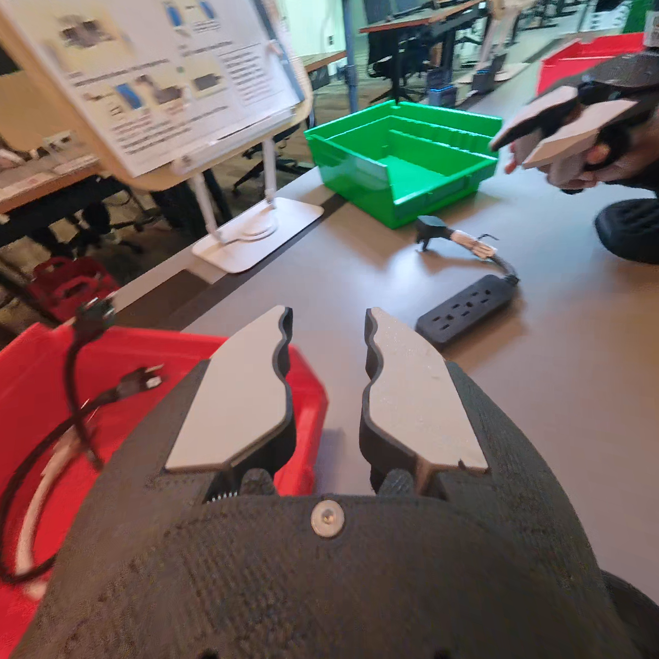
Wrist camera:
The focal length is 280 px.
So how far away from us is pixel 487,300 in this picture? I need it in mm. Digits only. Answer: 299
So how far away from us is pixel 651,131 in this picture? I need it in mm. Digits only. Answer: 261
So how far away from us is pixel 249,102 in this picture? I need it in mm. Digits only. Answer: 392
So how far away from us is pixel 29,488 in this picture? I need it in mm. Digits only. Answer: 266
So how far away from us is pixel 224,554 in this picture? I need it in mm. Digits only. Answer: 45
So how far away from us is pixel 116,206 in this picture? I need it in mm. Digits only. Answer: 2740
